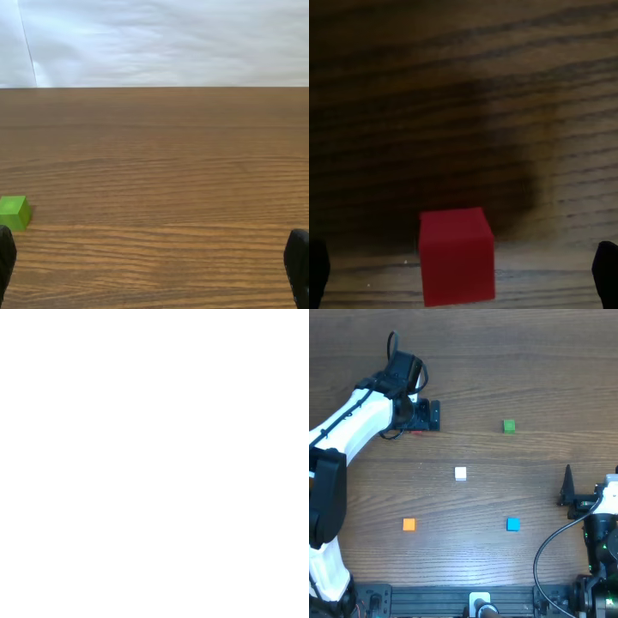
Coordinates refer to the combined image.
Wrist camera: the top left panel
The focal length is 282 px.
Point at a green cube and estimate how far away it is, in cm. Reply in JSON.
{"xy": [12, 213], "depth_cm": 28.7}
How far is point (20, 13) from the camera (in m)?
0.531
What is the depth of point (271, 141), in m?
0.437
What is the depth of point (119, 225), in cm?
30.5
